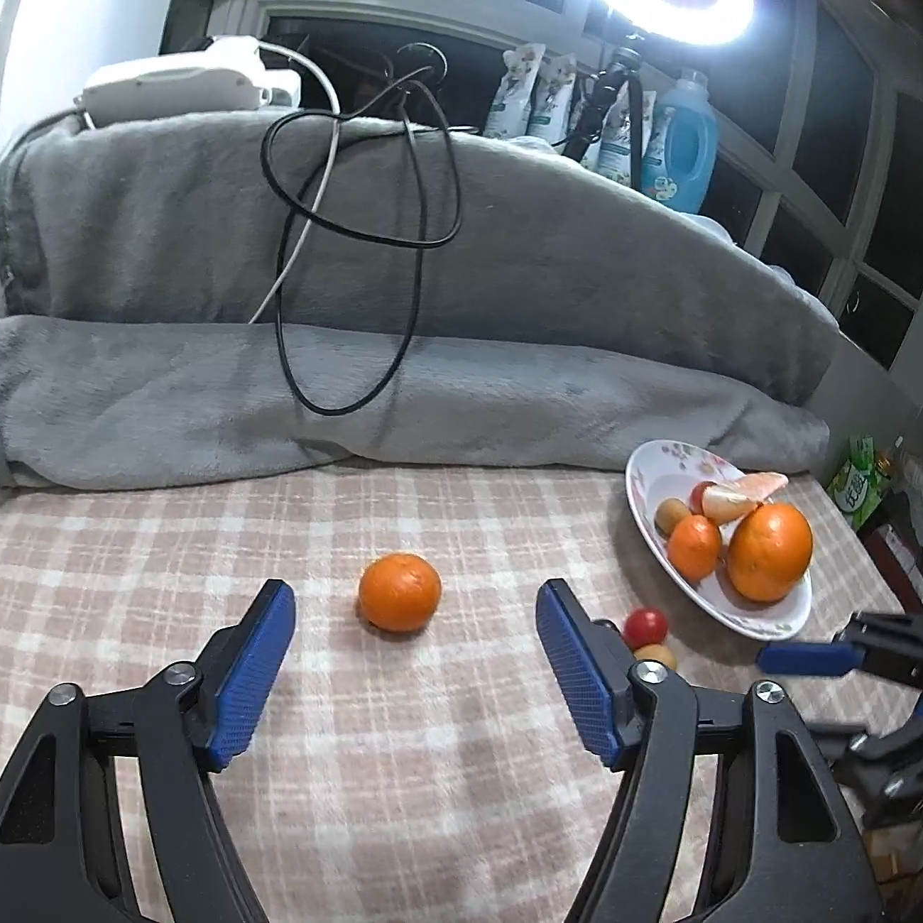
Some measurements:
The small orange at (398, 591) narrower than 7 cm? Yes
To reach where the plate at (663, 469) sits, must the small orange at (398, 591) move closer to the camera or farther from the camera? farther
Where the red tomato at (647, 626) currently is, that's where the plate at (663, 469) should go; what's the move in the camera's left/right, up/down and forward/back directions? (Unit: centimeters) Use signs: + is right and up and forward. (-6.7, -8.0, -9.9)
Seen from the wrist camera, is moving the small orange at (398, 591) toward the plate at (663, 469) a move to the right or to the left? right
